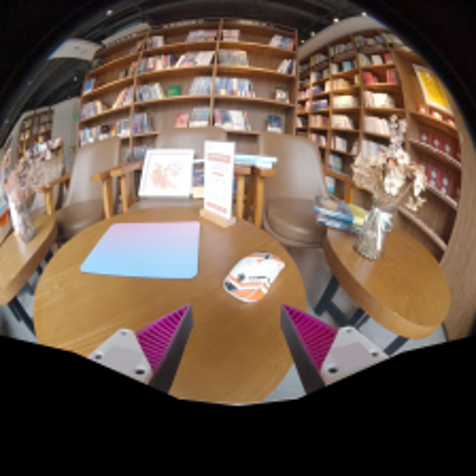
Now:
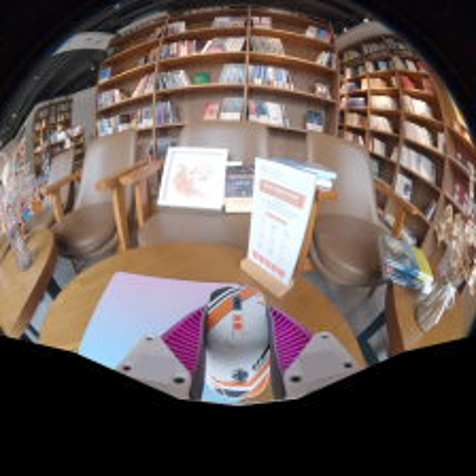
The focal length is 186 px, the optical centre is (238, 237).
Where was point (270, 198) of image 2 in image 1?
[214, 163]
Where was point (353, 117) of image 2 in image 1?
[317, 119]
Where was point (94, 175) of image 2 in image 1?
[83, 176]
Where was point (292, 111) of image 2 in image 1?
[254, 117]
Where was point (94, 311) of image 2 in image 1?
[95, 244]
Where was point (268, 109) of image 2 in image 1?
[232, 116]
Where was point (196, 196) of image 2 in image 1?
[169, 187]
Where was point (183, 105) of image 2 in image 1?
[157, 116]
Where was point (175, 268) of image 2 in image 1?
[154, 218]
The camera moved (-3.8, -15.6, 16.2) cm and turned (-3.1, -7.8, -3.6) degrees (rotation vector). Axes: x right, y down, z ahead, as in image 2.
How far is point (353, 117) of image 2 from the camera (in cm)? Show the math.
Match in image 1: (317, 119)
Lens distortion: too large to triangulate
Depth ≈ 218.8 cm
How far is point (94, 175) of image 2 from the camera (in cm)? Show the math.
Match in image 1: (83, 176)
Lens distortion: too large to triangulate
Depth ≈ 80.4 cm
